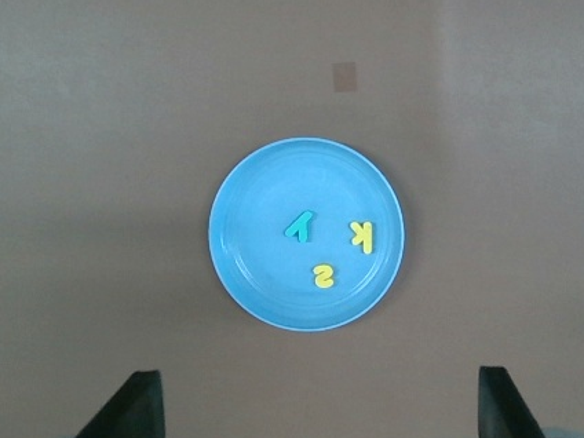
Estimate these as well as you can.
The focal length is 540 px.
In this image, is the blue plate at pixel <292, 208> less than 92 cm from the tips of the fingers?
1) Yes
2) No
Answer:
1
